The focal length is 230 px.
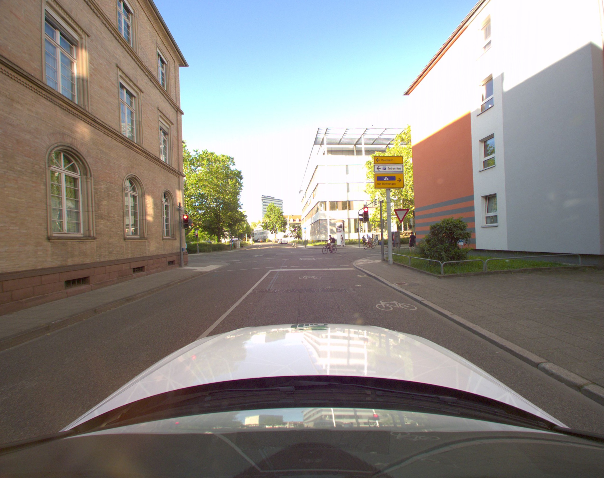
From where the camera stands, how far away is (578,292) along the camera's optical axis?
4.95m

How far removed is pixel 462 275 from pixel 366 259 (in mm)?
7935

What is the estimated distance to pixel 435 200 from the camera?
14.8m

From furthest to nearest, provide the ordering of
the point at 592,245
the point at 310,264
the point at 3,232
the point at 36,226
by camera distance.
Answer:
the point at 310,264
the point at 592,245
the point at 36,226
the point at 3,232

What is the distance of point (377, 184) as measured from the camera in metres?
11.1

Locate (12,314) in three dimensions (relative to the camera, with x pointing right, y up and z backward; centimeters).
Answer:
(-683, -176, -525)

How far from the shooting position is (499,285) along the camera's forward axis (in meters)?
6.00

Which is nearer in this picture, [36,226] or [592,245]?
[36,226]

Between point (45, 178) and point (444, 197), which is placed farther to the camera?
point (444, 197)

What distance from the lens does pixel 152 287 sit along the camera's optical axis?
8.19 metres

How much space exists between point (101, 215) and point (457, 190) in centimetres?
1688

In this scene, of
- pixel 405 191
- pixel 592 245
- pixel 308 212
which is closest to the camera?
pixel 592 245

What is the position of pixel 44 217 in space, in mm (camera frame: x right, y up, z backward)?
(-7238, 554, -6252)

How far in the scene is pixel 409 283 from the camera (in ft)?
23.4

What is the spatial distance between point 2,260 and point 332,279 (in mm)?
8842

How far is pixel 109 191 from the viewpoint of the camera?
8680mm

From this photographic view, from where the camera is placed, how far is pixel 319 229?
1905 inches

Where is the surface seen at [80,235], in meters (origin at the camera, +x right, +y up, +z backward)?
(-7.58, 0.09, -7.59)

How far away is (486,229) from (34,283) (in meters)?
16.9

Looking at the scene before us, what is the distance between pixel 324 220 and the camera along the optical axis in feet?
155

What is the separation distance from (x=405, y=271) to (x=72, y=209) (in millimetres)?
12173

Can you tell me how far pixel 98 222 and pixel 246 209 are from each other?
190ft

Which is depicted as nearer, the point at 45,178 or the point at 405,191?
the point at 45,178
